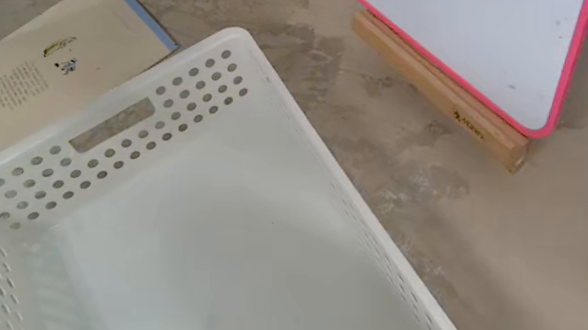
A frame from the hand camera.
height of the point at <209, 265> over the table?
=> It's 0.0cm up.
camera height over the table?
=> It's 42.9cm up.
